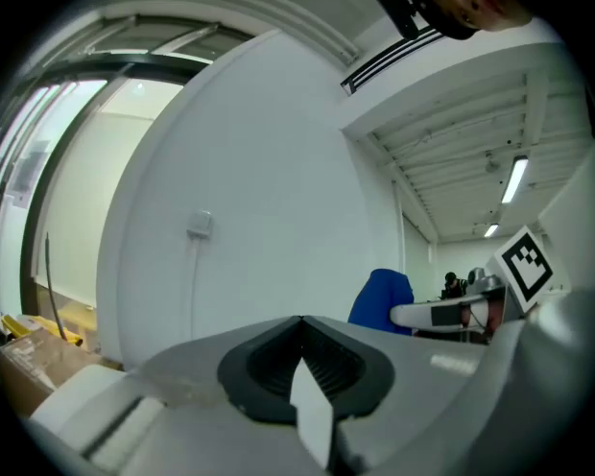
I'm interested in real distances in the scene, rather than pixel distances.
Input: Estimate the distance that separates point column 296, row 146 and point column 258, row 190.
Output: Approximately 0.424 m.
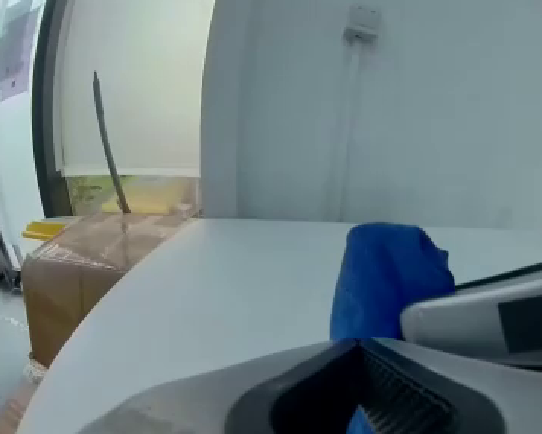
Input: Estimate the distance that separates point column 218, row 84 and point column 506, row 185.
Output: Approximately 0.976 m.
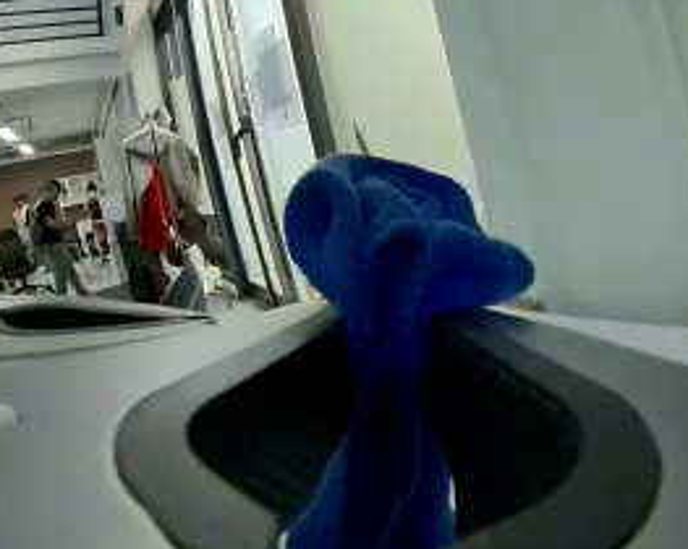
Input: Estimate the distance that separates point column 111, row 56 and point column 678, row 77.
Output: Approximately 5.226 m.
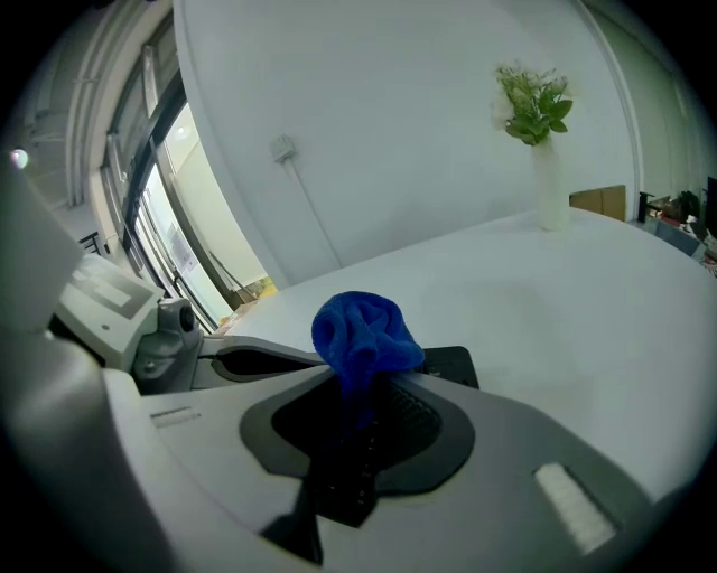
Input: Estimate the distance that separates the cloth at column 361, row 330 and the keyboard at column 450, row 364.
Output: Approximately 0.081 m.
